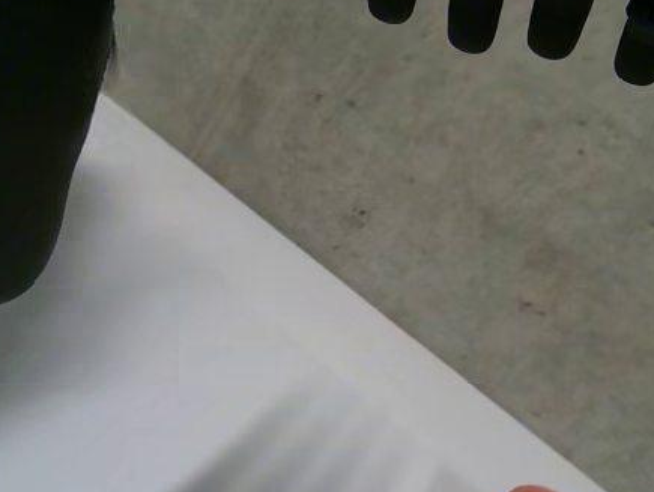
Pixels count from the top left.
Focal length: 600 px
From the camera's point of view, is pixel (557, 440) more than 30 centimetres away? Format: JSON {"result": true}
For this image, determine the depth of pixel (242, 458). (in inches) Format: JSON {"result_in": 14.0}
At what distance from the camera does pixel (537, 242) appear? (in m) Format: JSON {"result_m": 0.587}
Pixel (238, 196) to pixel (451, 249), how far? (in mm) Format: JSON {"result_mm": 257}
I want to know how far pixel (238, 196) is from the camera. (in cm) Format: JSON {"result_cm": 70.4}
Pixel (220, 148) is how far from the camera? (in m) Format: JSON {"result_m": 0.704}
